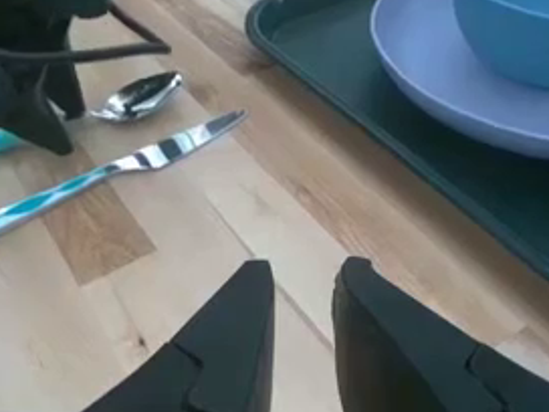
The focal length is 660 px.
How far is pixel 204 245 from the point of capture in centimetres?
36.8

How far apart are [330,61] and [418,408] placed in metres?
0.444

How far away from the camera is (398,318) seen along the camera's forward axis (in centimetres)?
8.3

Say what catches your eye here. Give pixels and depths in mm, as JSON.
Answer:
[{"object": "smooth lavender plate", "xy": [438, 55], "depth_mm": 480}, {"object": "tray", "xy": [398, 130], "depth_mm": 437}]

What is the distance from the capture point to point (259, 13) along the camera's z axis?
0.505m

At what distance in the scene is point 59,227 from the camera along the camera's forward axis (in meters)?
0.375

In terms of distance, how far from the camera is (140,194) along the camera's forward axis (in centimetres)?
39.5

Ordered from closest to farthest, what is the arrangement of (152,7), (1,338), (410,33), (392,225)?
(1,338) < (392,225) < (410,33) < (152,7)

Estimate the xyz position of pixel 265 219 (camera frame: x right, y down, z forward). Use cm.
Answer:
(-0.6, 0.7, 38.2)

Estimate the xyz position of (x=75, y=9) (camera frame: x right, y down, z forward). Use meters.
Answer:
(-0.107, -0.106, 0.342)

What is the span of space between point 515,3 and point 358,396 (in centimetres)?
47.1

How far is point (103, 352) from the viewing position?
0.318 metres

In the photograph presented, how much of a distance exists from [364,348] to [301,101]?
0.388 meters

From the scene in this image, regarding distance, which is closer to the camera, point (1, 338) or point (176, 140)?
point (1, 338)

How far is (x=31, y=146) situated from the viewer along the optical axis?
0.427 m

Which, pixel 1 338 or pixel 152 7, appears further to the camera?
pixel 152 7

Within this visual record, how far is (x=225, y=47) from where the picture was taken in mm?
514

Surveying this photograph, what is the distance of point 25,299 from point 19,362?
38 mm
